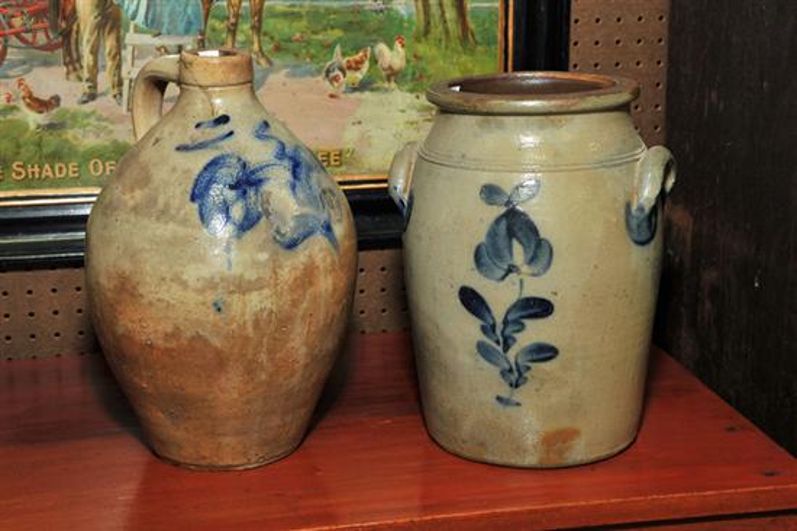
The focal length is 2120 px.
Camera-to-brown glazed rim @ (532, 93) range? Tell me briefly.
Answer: Somewhere near 193cm.
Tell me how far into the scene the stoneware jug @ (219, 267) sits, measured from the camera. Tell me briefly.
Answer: Close to 176cm.
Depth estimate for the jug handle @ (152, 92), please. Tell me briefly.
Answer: 189cm from the camera.
